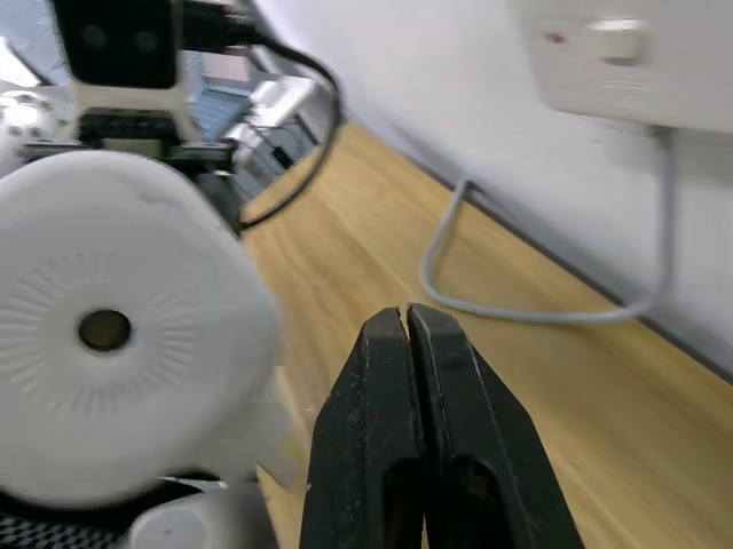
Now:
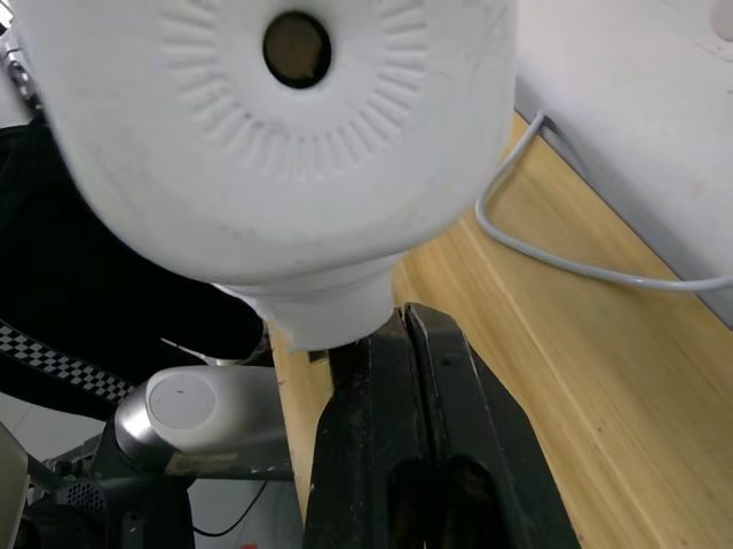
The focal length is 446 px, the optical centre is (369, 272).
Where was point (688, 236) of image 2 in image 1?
[615, 264]
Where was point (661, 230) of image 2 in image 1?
[593, 263]
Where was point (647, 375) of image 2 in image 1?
[614, 407]
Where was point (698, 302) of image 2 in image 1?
[638, 324]
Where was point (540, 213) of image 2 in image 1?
[480, 271]
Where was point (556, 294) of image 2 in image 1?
[511, 346]
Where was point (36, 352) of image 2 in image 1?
[11, 524]
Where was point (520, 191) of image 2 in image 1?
[458, 255]
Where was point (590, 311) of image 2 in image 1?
[546, 356]
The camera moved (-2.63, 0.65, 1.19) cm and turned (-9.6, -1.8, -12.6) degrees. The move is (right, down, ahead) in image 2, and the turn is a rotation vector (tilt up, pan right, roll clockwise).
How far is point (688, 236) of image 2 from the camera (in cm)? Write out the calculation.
Match in image 1: (615, 264)
Lens distortion: small
Corrected for the turn = (615, 264) rotated by (9.6, 1.8, 12.6) degrees = (639, 245)
Shift in x = 639 - 688 = -49 px
Pixels from centre = 639 - 369 = 270 px
Depth = (focal length * move right - pixels from centre * move ahead) / shift = (446 * (-2.63) - 270 * 1.19) / (-49) = (-1172.98 - 321.3) / (-49) = -1494.28 / (-49) = 30.5 cm
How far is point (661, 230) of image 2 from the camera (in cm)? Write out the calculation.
Match in image 1: (593, 263)
Lens distortion: small
Corrected for the turn = (593, 263) rotated by (9.6, 1.8, 12.6) degrees = (617, 240)
Shift in x = 617 - 661 = -44 px
Pixels from centre = 617 - 369 = 248 px
Depth = (focal length * move right - pixels from centre * move ahead) / shift = (446 * (-2.63) - 248 * 1.19) / (-44) = (-1172.98 - 295.12) / (-44) = -1468.1 / (-44) = 33.4 cm
